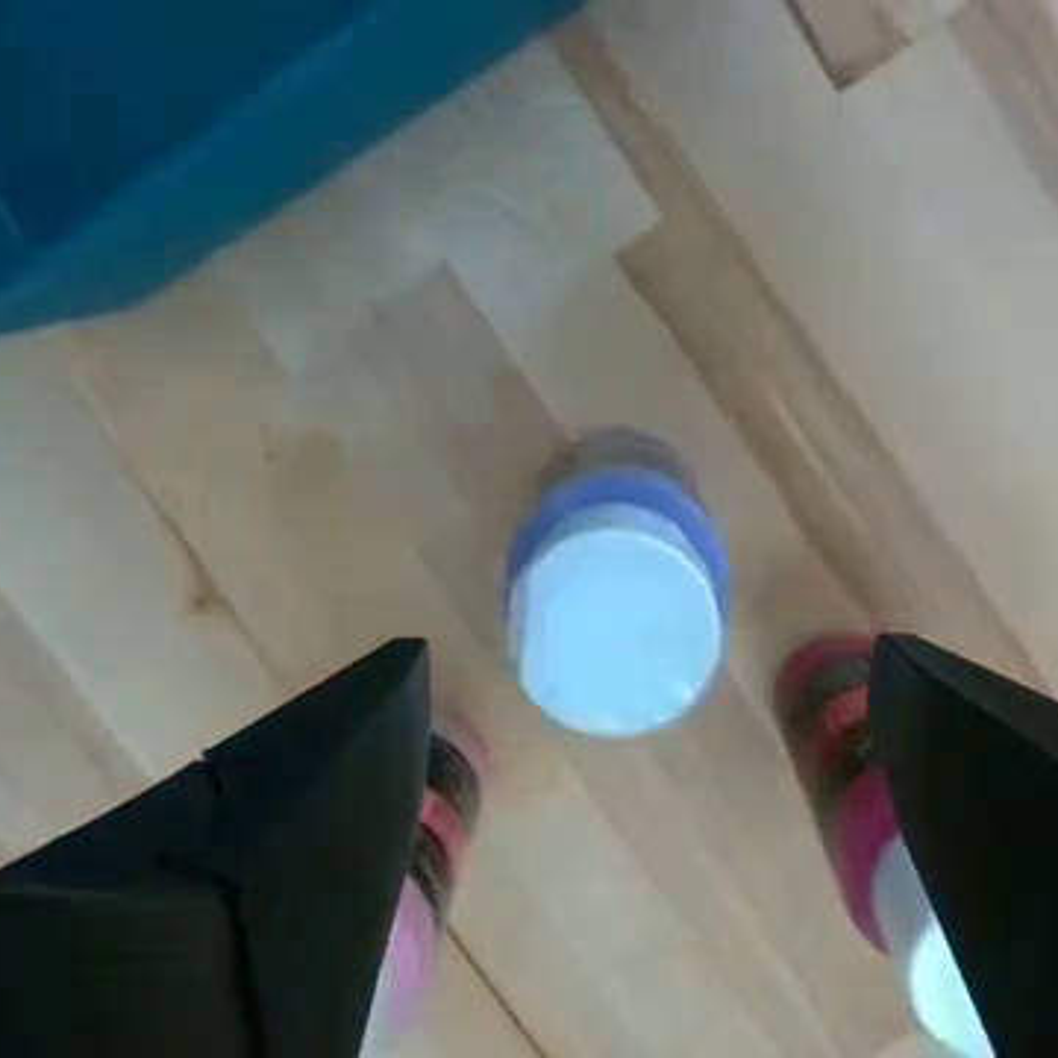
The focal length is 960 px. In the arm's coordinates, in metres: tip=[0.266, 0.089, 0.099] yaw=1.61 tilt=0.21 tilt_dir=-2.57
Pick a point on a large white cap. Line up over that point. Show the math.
Large white cap: at (618, 627)
Going straight down, the gripper lands at: (675, 658)
Gap right in the picture ≈ -0.007 m
Gap up in the picture ≈ 0.004 m
Picture right, in the arm's axes = (cos(yaw), sin(yaw)) = (cos(1.61), sin(1.61)) = (-0.039, 0.999)
Picture up, in the arm's axes = (-sin(yaw), cos(yaw)) = (-0.999, -0.039)
Move = gap right × picture right + gap up × picture up = -0.007 × (-0.039, 0.999) + 0.004 × (-0.999, -0.039) = (-0.004, -0.007) m
New position = tip + move = (0.266, 0.089) + (-0.004, -0.007) = (0.262, 0.082) m
Distance to move = √((-0.004)² + (-0.007)²) = 0.008 m
Lined up to begin with (within 0.02 m)? 0.008 < 0.02, so yes
